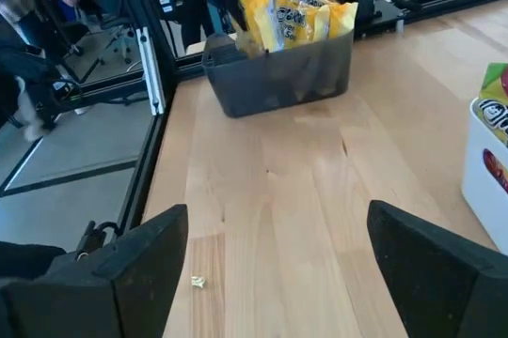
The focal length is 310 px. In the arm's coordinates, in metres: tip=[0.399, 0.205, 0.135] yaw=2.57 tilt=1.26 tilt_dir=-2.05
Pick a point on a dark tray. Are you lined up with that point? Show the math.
Dark tray: at (279, 65)
Going straight down, the gripper lands: below the picture
Error right in the picture ≈ 0.015 m
Error up in the picture ≈ 0.312 m
Picture right, in the arm's axes = (cos(yaw), sin(yaw)) = (cos(2.57), sin(2.57)) = (-0.841, 0.541)
Picture up, in the arm's axes = (-sin(yaw), cos(yaw)) = (-0.541, -0.841)
Move = error right × picture right + error up × picture up = 0.015 × (-0.841, 0.541) + 0.312 × (-0.541, -0.841) = (-0.181, -0.254) m
New position = tip + move = (0.399, 0.205) + (-0.181, -0.254) = (0.218, -0.049) m
Distance to move = √((-0.181)² + (-0.254)²) = 0.312 m
Lined up (within 0.02 m)? 0.312 ≥ 0.02, so no
